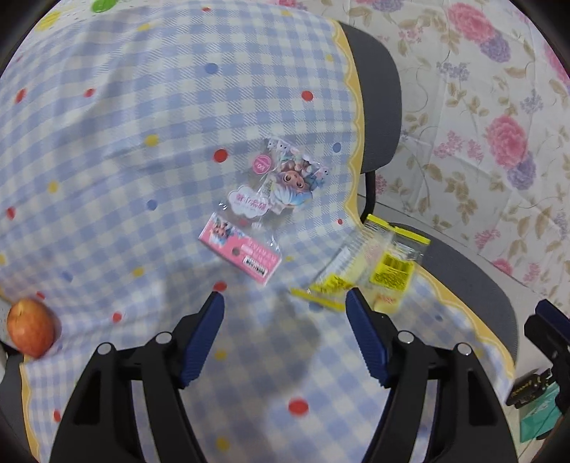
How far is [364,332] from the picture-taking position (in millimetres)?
87

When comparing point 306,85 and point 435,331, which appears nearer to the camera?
point 435,331

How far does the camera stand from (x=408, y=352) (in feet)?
0.21

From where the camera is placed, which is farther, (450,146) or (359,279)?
(450,146)

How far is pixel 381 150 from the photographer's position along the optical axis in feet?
1.03

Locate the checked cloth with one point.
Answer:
(143, 142)

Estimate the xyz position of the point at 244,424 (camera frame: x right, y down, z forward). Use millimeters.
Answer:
(-28, 130, 113)

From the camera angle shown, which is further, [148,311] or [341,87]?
[341,87]

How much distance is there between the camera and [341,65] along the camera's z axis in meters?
0.23

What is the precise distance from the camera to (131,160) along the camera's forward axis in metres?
0.16

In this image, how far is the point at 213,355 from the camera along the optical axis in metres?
0.16

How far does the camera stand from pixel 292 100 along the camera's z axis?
8.59 inches

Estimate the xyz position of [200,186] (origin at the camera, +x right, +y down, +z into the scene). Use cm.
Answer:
(-8.9, -5.7, 21.5)

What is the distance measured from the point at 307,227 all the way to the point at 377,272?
0.12m

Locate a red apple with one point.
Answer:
(30,328)

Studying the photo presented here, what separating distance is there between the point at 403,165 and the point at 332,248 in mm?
303

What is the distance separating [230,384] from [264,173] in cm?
19.8

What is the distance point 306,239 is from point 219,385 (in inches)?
8.89

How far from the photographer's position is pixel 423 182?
41.5 centimetres
